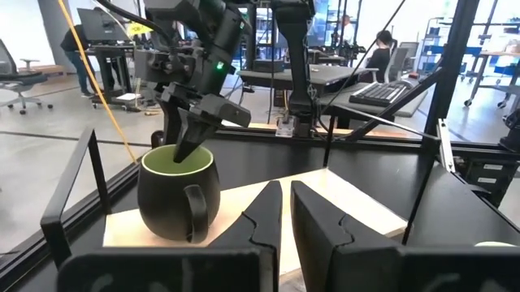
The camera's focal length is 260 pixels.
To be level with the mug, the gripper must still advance 156 mm.
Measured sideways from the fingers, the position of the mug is 102 mm left.
